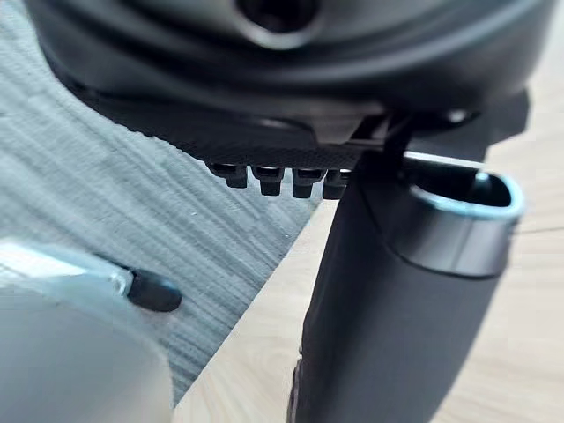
Input: Calculate the distance from the spot at (234, 274) to the spot at (321, 380). Answer in centimeters. Answer in JSON.
Output: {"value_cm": 60.2}
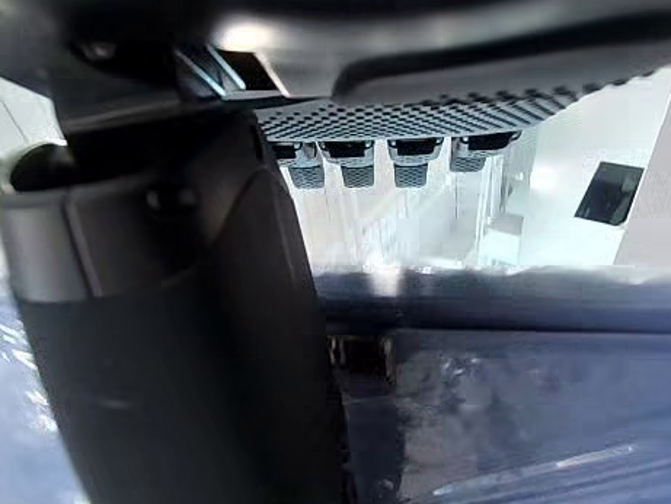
Input: Calculate the distance from the spot at (421, 329) to the spot at (189, 485). Answer in centimeters. Answer in JSON.
Output: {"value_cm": 5.6}
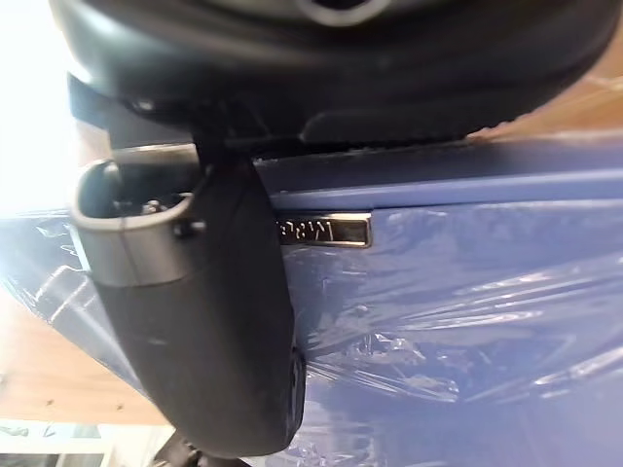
Input: Calculate the distance from the spot at (313, 271) to the spot at (288, 222). Answer in centimeters. Answer in JSON.
Output: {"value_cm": 1.6}
